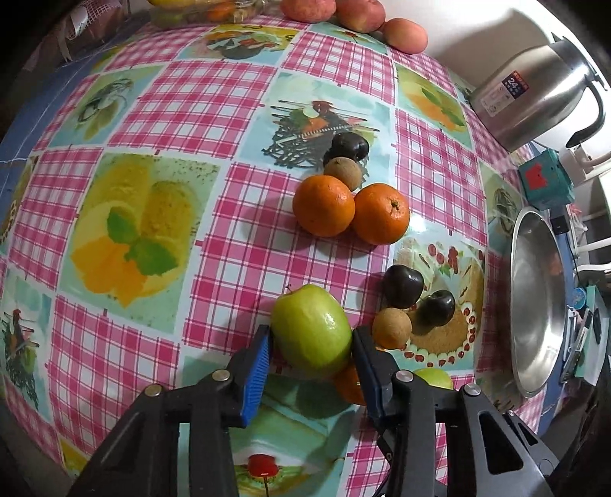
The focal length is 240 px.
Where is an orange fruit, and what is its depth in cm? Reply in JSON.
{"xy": [323, 202], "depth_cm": 12.1}
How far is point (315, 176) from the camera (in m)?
0.123
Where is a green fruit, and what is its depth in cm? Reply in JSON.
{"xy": [310, 327], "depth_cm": 10.5}
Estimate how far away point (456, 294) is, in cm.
17.2
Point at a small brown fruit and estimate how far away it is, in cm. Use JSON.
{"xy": [342, 168], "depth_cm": 13.8}
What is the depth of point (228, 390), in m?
0.072
